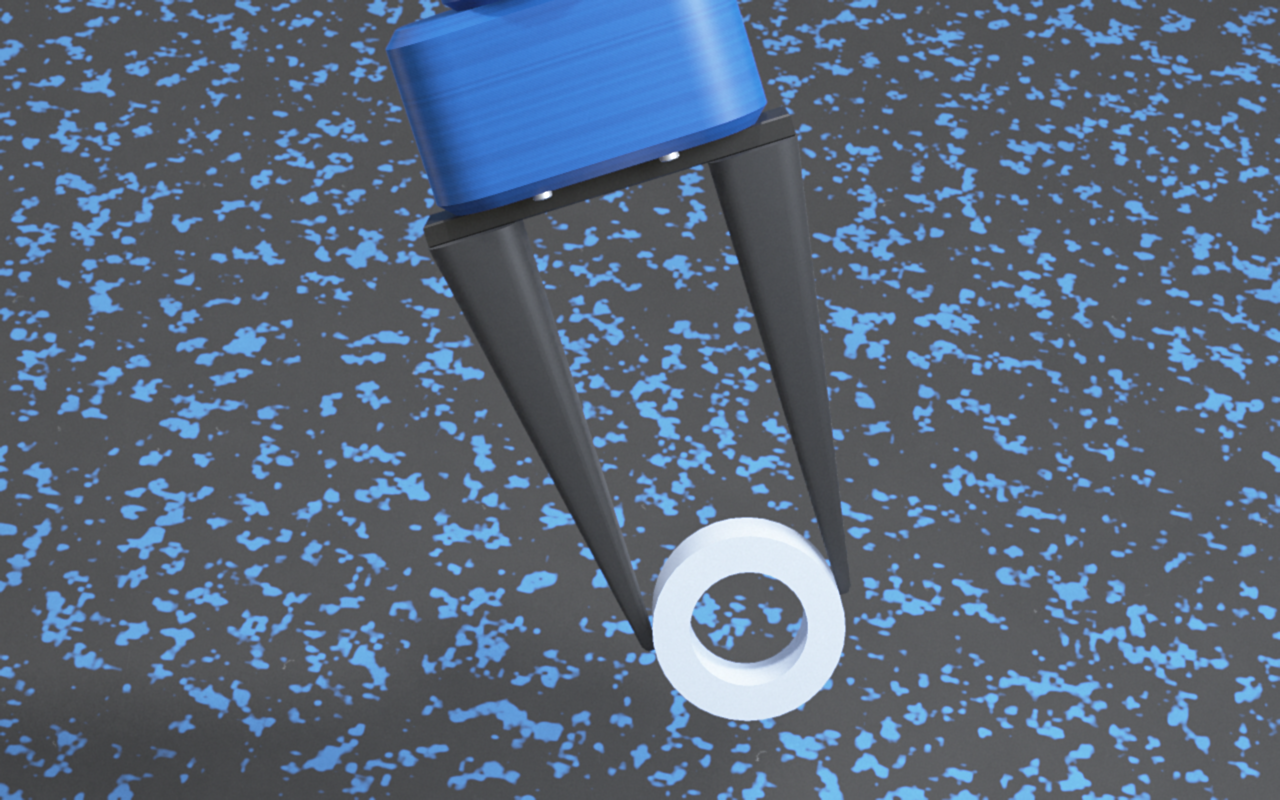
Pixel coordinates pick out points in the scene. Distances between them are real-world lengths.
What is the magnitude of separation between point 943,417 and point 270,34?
439mm

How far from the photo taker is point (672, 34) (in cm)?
64.0

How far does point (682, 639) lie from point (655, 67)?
0.155 m

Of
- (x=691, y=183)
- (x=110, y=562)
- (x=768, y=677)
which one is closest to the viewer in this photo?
(x=768, y=677)

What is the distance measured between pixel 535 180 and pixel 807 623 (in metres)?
0.142

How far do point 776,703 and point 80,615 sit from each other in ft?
1.352

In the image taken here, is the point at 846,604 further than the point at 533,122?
Yes

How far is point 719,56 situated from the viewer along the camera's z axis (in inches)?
25.34

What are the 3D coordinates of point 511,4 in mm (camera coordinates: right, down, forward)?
(-32, -99, 640)

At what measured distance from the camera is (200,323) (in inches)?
45.53

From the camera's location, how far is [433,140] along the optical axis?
65.0 centimetres

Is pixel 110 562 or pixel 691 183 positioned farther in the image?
pixel 691 183

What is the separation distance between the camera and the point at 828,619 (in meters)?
0.686

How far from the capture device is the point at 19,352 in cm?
113.3

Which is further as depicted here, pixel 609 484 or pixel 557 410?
pixel 609 484

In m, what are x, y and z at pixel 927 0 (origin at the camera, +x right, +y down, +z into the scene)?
(0.159, -0.221, 1.411)

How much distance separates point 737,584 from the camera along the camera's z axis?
3.435ft

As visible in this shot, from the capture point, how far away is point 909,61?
1.362 meters

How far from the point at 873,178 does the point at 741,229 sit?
628 mm

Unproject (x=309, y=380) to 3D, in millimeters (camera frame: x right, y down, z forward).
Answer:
(-147, -9, 1130)

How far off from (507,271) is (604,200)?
1.943 feet

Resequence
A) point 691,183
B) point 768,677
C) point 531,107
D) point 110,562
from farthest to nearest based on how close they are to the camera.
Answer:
point 691,183, point 110,562, point 768,677, point 531,107

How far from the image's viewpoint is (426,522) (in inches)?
41.91
